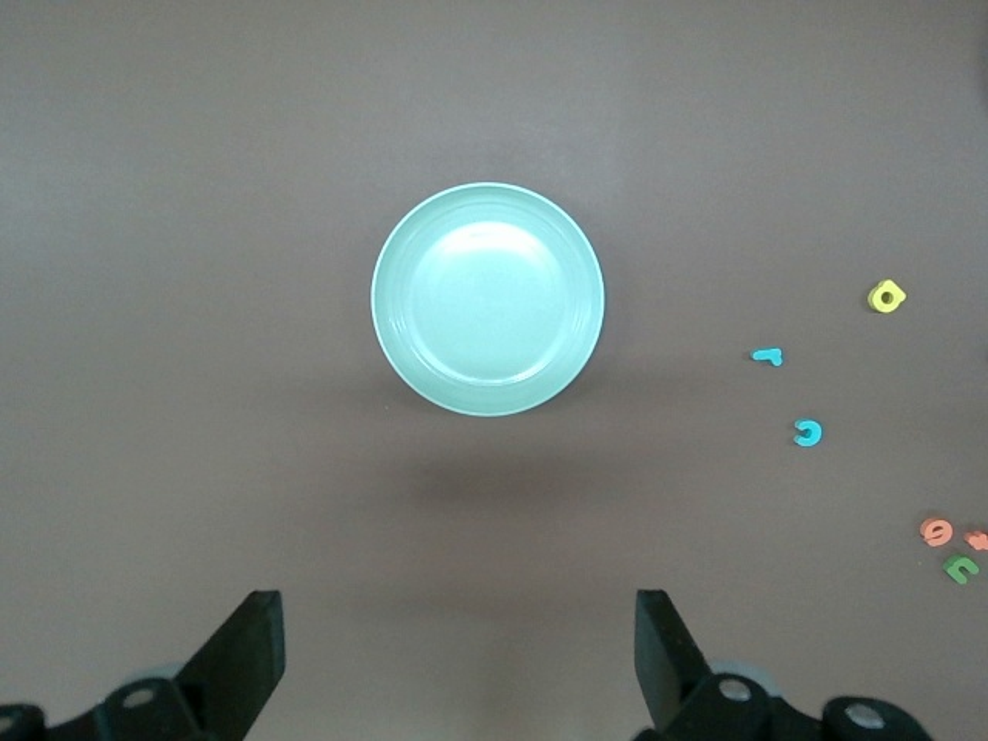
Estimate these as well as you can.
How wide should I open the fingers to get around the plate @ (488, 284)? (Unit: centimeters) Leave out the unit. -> 20
